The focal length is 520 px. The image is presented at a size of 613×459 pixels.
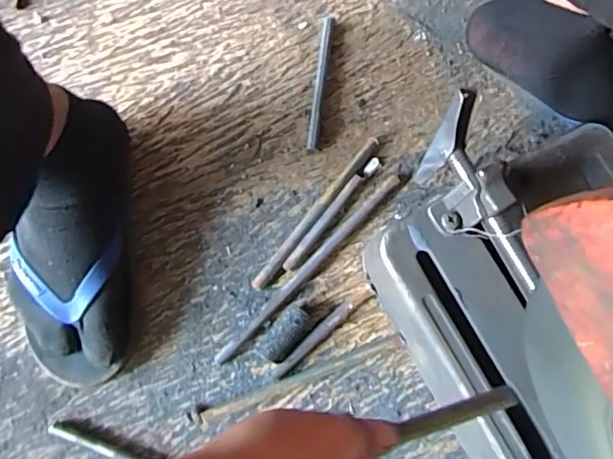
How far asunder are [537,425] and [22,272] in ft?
1.500

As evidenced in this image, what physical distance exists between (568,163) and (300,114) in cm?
26.4

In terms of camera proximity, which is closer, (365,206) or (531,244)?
(531,244)

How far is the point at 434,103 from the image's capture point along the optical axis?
0.553 m

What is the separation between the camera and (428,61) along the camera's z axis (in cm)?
56.4

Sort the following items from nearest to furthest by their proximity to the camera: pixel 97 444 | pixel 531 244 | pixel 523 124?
pixel 531 244 → pixel 97 444 → pixel 523 124

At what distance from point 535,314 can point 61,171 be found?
36.2 centimetres

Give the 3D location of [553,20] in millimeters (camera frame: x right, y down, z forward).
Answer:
(215, -181, 450)

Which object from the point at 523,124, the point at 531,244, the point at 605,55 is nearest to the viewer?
the point at 531,244

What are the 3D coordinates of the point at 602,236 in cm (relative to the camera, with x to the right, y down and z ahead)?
(11.5, 0.3, 20.2)

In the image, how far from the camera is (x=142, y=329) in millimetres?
491

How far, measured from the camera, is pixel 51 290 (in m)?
0.447

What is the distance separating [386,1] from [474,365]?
399 mm

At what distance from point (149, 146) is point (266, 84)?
0.139 metres

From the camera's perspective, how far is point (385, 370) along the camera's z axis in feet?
1.624

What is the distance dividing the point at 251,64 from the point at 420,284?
29.6 cm

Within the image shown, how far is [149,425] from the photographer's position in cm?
47.2

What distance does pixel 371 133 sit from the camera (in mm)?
545

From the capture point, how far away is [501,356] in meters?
0.434

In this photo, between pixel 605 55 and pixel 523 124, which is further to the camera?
pixel 523 124

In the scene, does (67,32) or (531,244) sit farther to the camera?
(67,32)

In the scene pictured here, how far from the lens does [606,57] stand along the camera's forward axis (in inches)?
19.62

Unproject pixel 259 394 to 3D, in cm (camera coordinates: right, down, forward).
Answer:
(-4.3, 15.1, 47.2)
